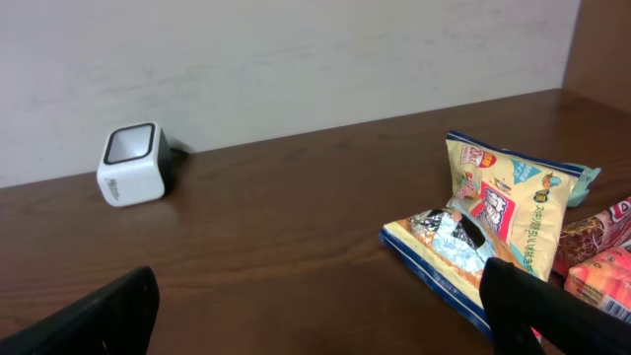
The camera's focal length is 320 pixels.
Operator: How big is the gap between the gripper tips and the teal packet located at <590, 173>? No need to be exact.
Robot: about 400 millimeters
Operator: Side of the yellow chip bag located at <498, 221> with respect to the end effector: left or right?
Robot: right
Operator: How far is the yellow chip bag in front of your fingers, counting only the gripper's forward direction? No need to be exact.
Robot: about 193 millimeters
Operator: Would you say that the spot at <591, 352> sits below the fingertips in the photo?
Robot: yes
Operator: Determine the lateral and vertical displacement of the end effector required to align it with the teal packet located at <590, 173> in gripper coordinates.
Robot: 304 millimeters to the right, 71 millimeters down
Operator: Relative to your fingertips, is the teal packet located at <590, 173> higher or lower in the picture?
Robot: higher
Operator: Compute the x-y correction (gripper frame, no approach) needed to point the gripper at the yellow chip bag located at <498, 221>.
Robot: 180 millimeters to the right, 97 millimeters down
